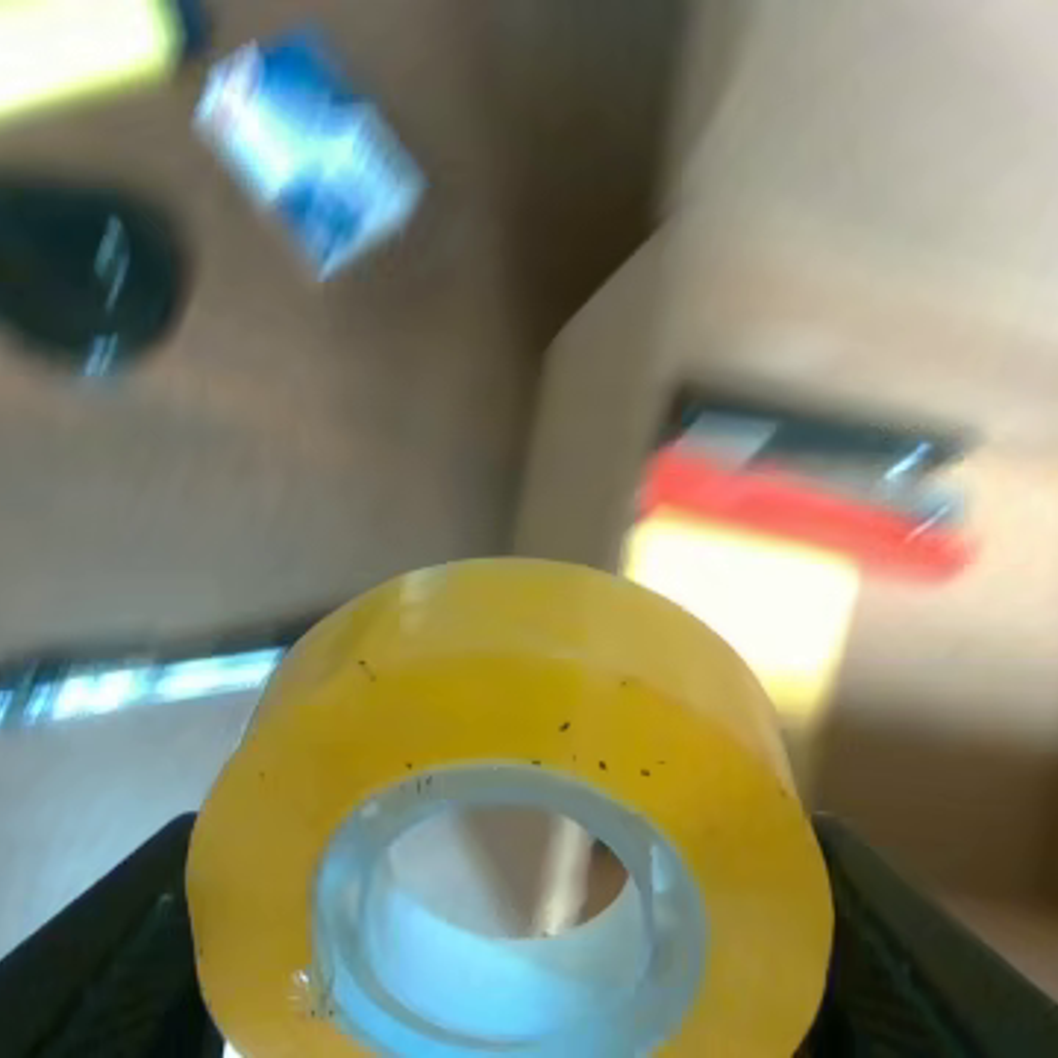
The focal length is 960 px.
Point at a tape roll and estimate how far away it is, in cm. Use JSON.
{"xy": [509, 680], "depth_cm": 7.3}
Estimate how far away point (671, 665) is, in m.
0.078
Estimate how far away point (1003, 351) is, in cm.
20.7
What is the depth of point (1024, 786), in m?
0.295
